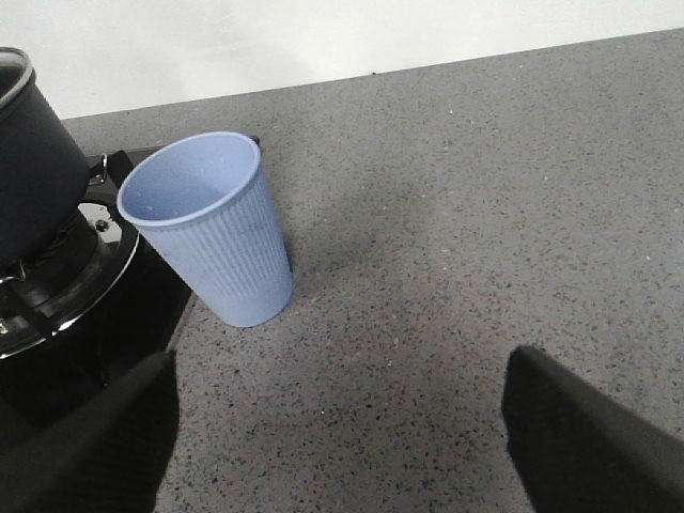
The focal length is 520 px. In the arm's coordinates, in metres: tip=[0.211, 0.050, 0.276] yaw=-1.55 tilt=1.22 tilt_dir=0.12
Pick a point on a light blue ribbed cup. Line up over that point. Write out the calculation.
Light blue ribbed cup: pixel (196, 198)
Going straight down, the gripper lands: below the picture
Offset right in the picture ≈ -0.115 m
Offset up in the picture ≈ 0.207 m
Picture right, in the arm's axes = (cos(yaw), sin(yaw)) = (cos(-1.55), sin(-1.55)) = (0.021, -1.000)
Picture up, in the arm's axes = (-sin(yaw), cos(yaw)) = (1.000, 0.021)
Move = offset right × picture right + offset up × picture up = -0.115 × (0.021, -1.000) + 0.207 × (1.000, 0.021) = (0.205, 0.119) m
New position = tip + move = (0.211, 0.050) + (0.205, 0.119) = (0.416, 0.169) m
Length of the move = √(0.205² + 0.119²) = 0.237 m
Lined up before the move (within 0.02 m)? 0.237 ≥ 0.02, so no
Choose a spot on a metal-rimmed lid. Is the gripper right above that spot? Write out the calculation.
Metal-rimmed lid: pixel (15, 63)
Going straight down, the gripper lands: below the picture
Offset right in the picture ≈ -0.217 m
Offset up in the picture ≈ 0.284 m
Picture right, in the arm's axes = (cos(yaw), sin(yaw)) = (cos(-1.55), sin(-1.55)) = (0.021, -1.000)
Picture up, in the arm's axes = (-sin(yaw), cos(yaw)) = (1.000, 0.021)
Move = offset right × picture right + offset up × picture up = -0.217 × (0.021, -1.000) + 0.284 × (1.000, 0.021) = (0.279, 0.223) m
New position = tip + move = (0.211, 0.050) + (0.279, 0.223) = (0.490, 0.273) m
Length of the move = √(0.279² + 0.223²) = 0.357 m
Lined up (within 0.02 m)? 0.357 ≥ 0.02, so no
